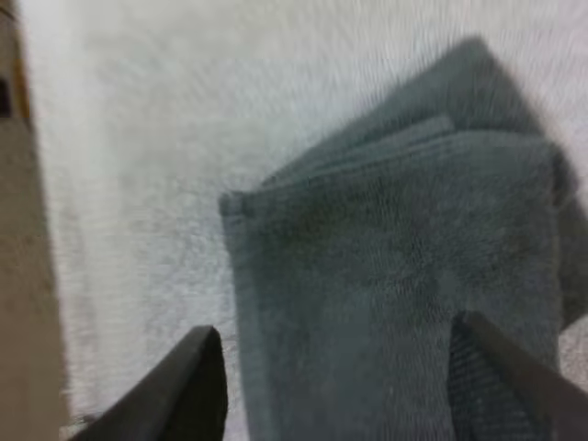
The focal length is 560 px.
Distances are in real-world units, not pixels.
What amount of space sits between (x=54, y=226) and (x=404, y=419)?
217 mm

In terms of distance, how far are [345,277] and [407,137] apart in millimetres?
72

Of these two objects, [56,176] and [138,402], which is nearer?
[138,402]

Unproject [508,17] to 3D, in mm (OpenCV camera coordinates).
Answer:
(99, -104, 276)

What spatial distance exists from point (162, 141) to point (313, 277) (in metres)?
0.117

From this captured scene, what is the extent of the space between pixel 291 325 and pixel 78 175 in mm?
151

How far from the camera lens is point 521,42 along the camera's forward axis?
0.276 metres

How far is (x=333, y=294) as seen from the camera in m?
0.262

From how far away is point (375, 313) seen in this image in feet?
0.851

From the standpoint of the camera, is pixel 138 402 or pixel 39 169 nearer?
pixel 138 402

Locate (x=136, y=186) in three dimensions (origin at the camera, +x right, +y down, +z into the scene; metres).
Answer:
(-0.094, -0.024, 0.311)

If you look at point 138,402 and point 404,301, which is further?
point 404,301

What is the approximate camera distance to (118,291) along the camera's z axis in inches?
12.49

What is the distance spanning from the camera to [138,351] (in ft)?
1.042

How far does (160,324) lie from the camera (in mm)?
315

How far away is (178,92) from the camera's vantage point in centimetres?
30.3

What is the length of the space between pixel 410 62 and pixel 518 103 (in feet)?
0.187

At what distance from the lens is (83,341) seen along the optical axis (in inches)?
12.69

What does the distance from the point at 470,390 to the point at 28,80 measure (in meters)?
0.305

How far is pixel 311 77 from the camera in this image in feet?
0.959

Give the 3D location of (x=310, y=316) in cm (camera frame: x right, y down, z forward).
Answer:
(0.2, 4.1, 26.4)
